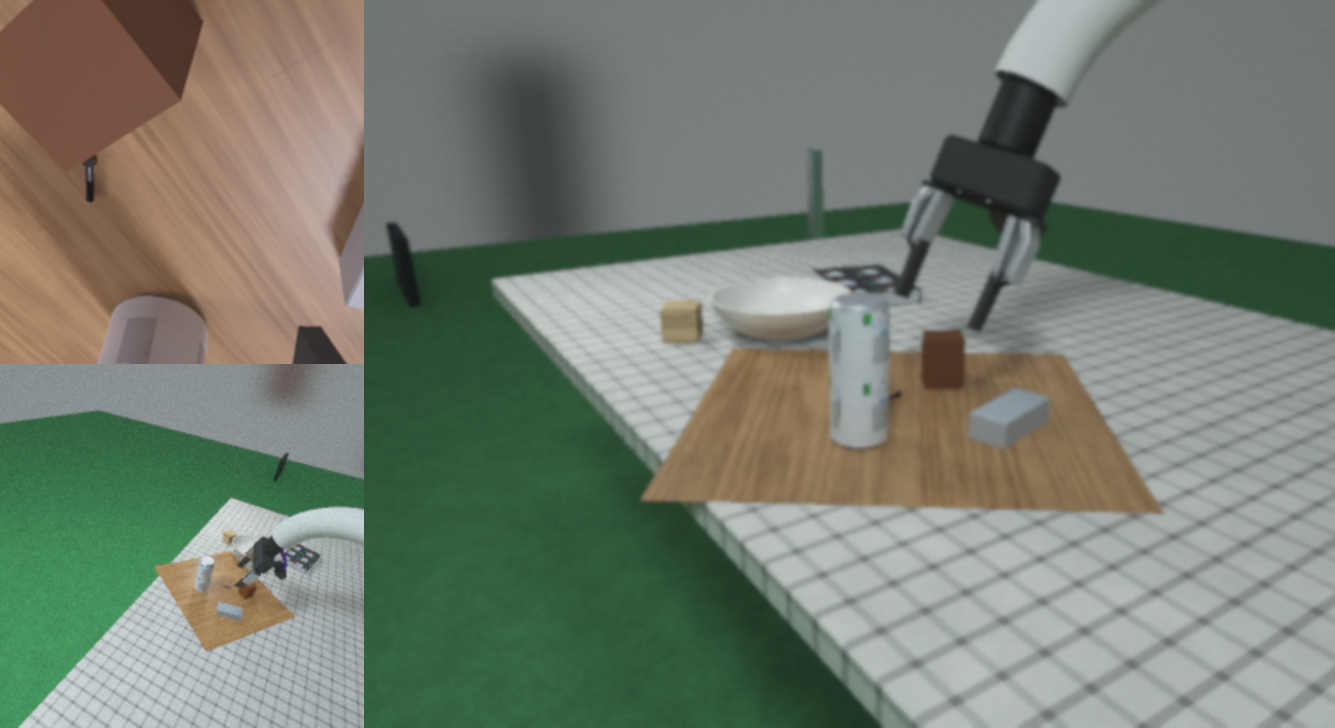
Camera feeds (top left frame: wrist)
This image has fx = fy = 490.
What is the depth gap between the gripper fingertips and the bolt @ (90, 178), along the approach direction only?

Approximately 9.7 cm

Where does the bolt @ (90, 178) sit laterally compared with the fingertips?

1.7 cm to the left

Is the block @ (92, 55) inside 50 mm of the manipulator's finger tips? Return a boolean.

False

